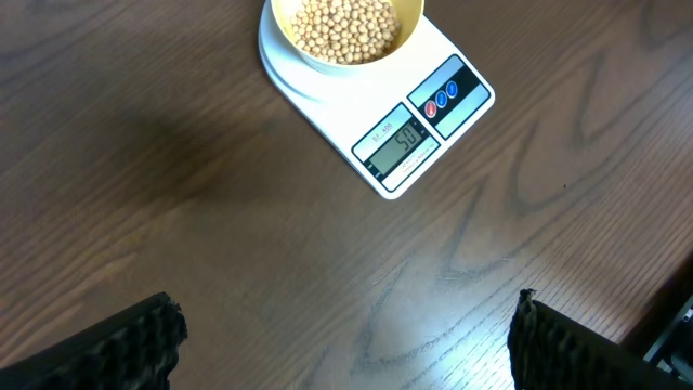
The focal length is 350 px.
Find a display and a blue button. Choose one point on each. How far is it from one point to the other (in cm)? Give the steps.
Display: at (405, 140), depth ≈ 32.7 cm
Blue button: at (450, 88), depth ≈ 33.6 cm
Gap in the image plane ≈ 6.8 cm
Depth gap = 33.6 − 32.7 = 0.9 cm
Straight-line distance = √(gap in the image plane² + depth gap²) = √(6.8² + 0.9²) = 6.9 cm
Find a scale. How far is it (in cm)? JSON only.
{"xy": [393, 113], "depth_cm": 32.7}
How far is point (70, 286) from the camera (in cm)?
31.2
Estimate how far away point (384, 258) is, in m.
0.330
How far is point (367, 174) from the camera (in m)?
0.321
